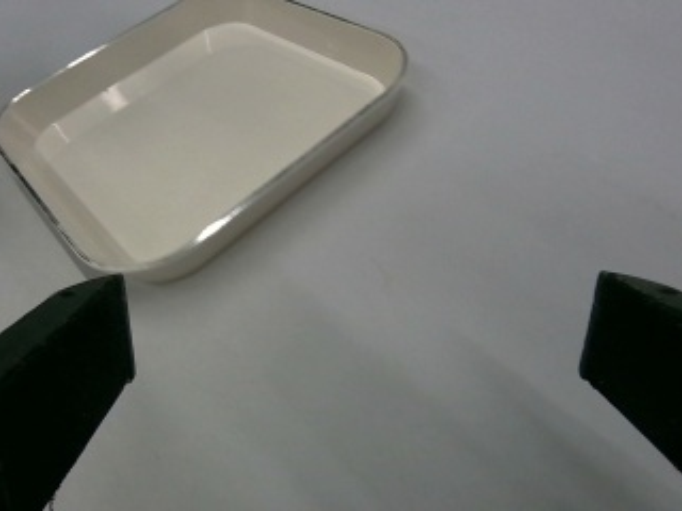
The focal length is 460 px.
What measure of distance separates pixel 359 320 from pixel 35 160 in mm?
172

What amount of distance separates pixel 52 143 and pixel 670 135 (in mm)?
260

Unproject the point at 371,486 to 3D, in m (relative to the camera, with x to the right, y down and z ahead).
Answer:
(0.007, 0.057, 0.114)

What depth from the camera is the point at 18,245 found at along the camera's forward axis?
0.586 ft

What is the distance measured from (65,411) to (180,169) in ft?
0.45

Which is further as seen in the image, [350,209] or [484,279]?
[350,209]

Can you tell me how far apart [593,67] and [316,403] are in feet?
0.58

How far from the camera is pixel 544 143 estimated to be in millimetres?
175

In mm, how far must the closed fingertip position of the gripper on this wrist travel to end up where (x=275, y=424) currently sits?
46

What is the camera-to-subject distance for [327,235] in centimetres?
16.2

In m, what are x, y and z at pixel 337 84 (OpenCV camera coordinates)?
(-0.002, -0.077, 0.209)

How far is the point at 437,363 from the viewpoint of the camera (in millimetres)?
130

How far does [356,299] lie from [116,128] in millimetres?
150

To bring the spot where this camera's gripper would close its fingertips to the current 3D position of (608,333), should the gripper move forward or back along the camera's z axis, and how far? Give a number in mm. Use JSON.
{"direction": "back", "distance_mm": 28}

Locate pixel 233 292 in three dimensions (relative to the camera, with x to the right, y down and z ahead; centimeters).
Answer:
(-3.6, 1.2, 15.2)

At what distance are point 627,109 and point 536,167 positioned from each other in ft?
0.15

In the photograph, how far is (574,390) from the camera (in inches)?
4.80

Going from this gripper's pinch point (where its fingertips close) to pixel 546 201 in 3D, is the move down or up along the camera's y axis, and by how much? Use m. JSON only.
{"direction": "up", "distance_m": 0.025}

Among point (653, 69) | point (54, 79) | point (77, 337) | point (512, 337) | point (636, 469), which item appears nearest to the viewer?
point (77, 337)

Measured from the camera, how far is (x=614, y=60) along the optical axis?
7.80 inches

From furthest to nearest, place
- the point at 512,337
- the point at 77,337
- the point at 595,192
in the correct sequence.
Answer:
the point at 595,192 > the point at 512,337 > the point at 77,337

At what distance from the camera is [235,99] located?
214 millimetres

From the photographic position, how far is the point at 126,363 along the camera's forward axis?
0.09 meters

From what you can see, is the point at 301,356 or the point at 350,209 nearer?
the point at 301,356

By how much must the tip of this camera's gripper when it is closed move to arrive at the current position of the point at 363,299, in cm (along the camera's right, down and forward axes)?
(0.5, 0.7, 3.2)

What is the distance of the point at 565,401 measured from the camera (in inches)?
4.75

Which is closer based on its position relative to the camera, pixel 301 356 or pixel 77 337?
pixel 77 337
